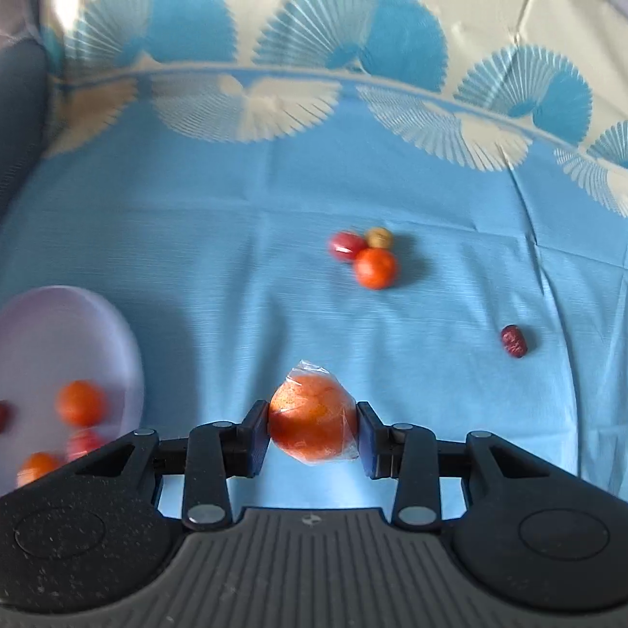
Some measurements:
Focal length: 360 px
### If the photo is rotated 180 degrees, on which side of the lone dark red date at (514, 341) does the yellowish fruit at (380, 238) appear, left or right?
Right.

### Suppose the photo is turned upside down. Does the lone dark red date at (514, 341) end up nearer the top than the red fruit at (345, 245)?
Yes.

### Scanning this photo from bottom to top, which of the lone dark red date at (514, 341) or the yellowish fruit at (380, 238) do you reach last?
The yellowish fruit.

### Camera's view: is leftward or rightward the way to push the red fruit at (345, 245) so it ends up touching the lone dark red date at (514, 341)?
Rightward.

